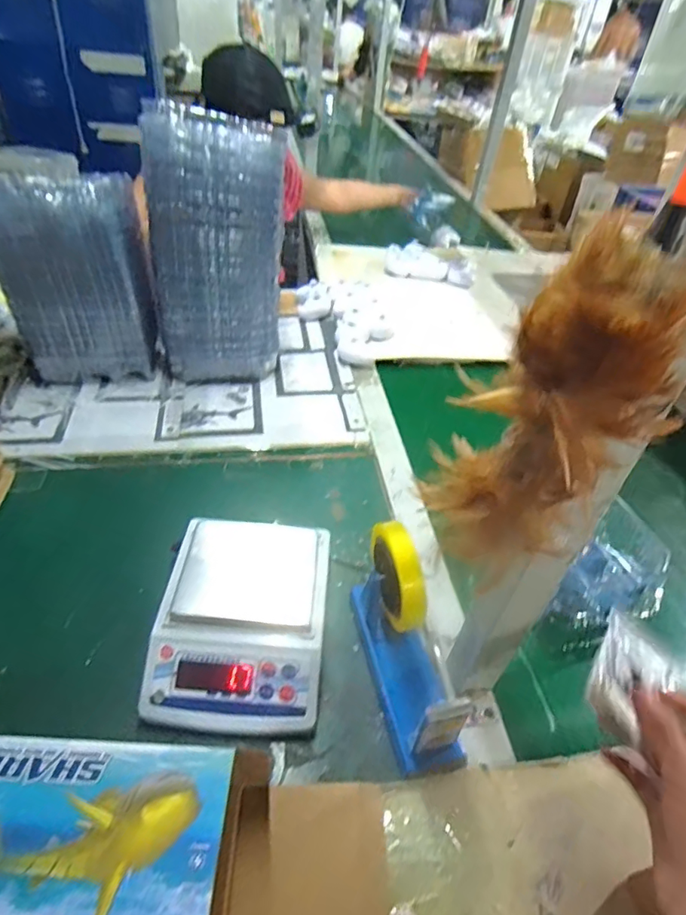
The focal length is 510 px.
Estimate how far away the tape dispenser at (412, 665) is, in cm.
49.7
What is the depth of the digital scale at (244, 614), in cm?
56.7
